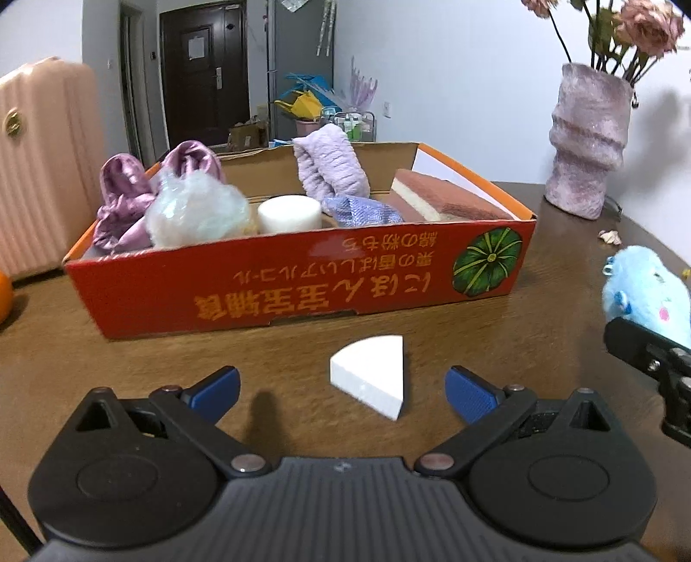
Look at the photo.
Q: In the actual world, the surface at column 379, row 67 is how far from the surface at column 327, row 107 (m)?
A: 0.59
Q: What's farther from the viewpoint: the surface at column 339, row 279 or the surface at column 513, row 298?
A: surface at column 513, row 298
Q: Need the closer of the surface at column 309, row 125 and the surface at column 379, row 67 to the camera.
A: surface at column 379, row 67
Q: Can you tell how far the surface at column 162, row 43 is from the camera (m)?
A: 2.82
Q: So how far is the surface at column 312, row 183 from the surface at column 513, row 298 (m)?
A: 0.23
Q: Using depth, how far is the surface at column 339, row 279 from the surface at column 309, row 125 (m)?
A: 2.34
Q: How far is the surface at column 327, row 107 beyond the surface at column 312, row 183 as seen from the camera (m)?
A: 1.67
